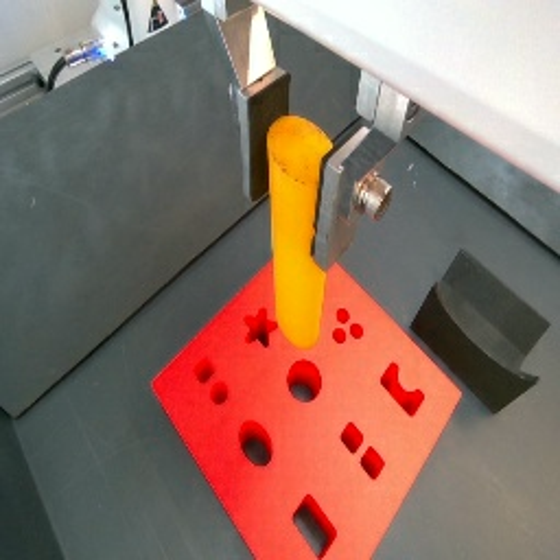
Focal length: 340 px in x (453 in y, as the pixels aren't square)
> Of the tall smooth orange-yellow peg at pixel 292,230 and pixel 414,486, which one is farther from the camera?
pixel 414,486
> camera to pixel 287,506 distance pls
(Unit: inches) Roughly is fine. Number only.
12
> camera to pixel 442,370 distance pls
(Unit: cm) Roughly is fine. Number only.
42
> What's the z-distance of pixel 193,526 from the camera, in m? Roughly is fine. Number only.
0.34
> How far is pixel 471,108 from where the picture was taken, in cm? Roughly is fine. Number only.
7
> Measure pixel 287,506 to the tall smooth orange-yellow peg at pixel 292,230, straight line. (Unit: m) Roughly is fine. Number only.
0.23
